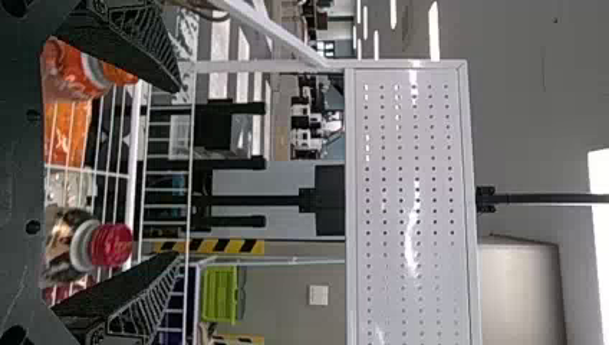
Let me know the depth of point (418, 161). A rough figure will do. -> Close to 0.5 meters.
Pick the nearer of point (545, 324) and point (401, 206). -> It's point (401, 206).
Please tell me the depth of point (519, 249) as seen from the camera. A rough figure will do. -> I'd say 2.0 meters.
quick q: point (364, 316) farther from cam than point (323, 298)? Return a boolean. -> False
Point (299, 167) — depth? A rough figure will do. -> Roughly 2.2 meters.
